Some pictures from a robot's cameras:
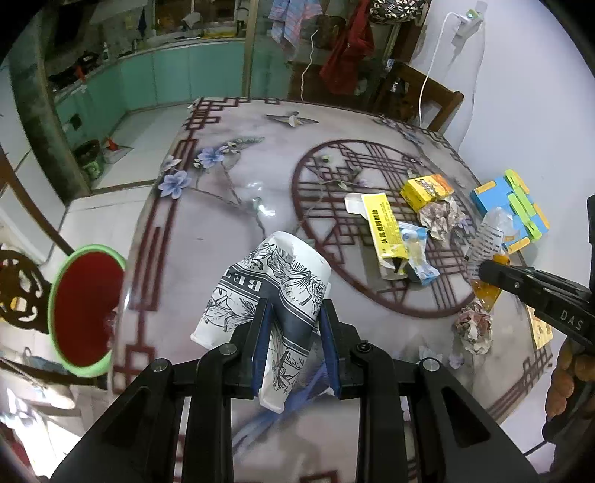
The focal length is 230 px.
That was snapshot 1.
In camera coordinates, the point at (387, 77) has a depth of 826 millimeters.
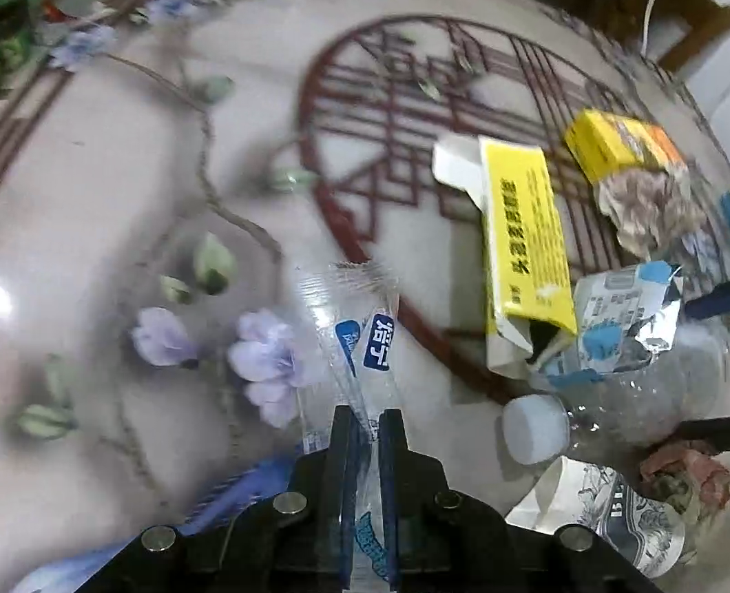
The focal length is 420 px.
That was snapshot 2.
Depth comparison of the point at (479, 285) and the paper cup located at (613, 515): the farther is the point at (479, 285).
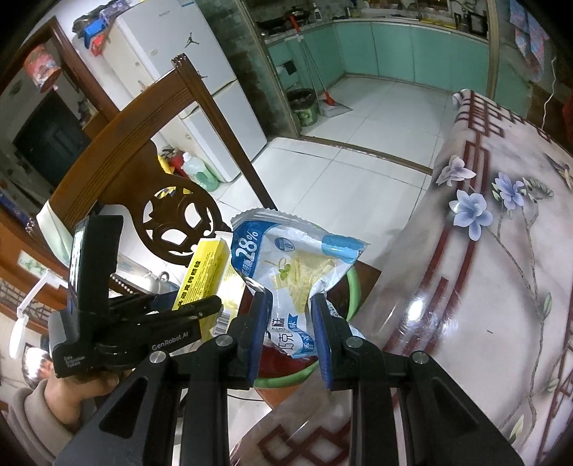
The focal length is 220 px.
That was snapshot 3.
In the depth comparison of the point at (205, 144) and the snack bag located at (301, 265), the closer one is the snack bag located at (301, 265).
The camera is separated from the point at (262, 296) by 113 millimeters.
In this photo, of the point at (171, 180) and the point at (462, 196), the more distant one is the point at (171, 180).
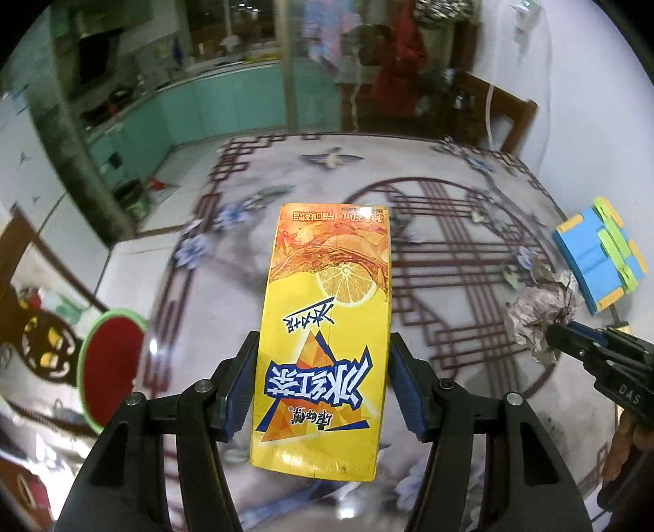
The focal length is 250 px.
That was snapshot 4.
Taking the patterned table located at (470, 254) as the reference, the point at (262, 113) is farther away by 1749 millimeters.
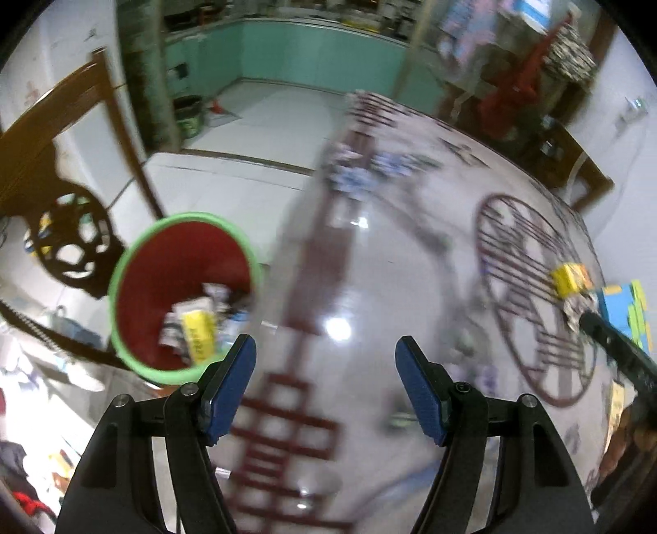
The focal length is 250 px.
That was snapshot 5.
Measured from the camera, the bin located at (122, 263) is 292 millimeters away.
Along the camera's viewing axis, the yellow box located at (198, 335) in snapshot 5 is 383 millimeters out.
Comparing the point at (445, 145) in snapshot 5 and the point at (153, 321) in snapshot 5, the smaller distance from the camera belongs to the point at (153, 321) in snapshot 5.
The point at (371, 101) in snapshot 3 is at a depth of 1574 millimeters.
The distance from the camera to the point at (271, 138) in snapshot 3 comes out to 1662 millimeters.
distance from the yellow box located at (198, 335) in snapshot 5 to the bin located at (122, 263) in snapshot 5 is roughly 177 millimeters
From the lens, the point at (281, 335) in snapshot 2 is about 188 millimeters away.
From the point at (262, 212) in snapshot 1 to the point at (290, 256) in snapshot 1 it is 225 millimeters.
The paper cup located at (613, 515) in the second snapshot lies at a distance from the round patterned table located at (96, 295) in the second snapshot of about 271 millimeters.
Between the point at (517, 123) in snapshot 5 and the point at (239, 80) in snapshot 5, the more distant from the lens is the point at (239, 80) in snapshot 5.
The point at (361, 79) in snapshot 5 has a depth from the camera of 1875 millimeters.
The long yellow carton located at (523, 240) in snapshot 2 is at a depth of 182 millimeters.
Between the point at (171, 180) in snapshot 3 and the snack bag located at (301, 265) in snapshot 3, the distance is 340 millimeters.
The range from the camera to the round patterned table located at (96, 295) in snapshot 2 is 172 millimeters.
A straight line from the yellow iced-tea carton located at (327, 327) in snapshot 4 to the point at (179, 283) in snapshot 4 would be 295 millimeters long.
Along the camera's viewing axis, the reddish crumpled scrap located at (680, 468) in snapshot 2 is 165 millimeters out.
